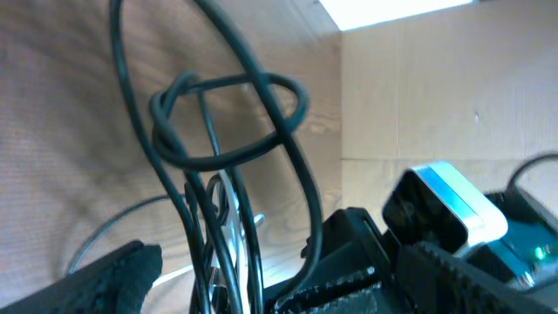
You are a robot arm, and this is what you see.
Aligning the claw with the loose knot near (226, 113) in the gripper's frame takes 7.7 cm to the left and 4.7 cm down.
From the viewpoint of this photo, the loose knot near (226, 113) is 39.5 cm away.
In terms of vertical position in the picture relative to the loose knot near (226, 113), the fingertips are further down.
